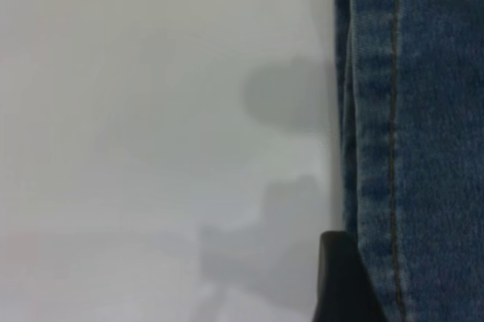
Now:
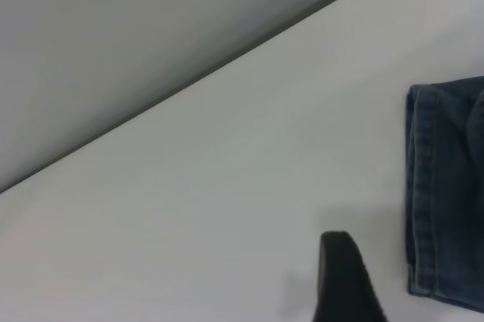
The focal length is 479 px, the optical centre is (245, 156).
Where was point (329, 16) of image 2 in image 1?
out of view
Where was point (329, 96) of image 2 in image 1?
out of view
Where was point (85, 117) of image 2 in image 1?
out of view
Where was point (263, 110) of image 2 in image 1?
out of view
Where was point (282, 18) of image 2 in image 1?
out of view
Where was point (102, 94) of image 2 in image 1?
out of view
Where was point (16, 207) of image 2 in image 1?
out of view
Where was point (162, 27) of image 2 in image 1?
out of view
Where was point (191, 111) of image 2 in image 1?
out of view
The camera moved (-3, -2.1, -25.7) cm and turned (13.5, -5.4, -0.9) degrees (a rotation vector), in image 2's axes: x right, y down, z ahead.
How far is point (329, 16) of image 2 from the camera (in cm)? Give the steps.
In image 1: out of view, so can't triangulate
Depth ≈ 50.4 cm
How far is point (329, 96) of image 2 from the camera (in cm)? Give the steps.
In image 1: out of view, so can't triangulate
Depth ≈ 47.4 cm
